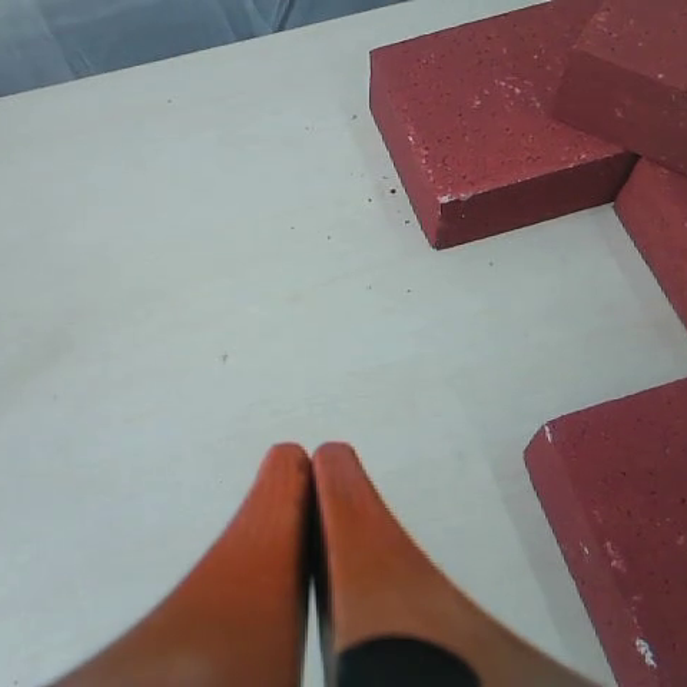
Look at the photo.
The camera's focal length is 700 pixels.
how much do i slide the jaws over and up or down so they're lined up on the brick @ (487, 165)
Measure in inches. Answer in JSON. Positive means left and up. Answer: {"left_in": -3.8, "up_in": 0.5}
Going 5.4 in along the direction the fingers point: short of the brick @ (487, 165) still? Answer in JSON. Answer: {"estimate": true}
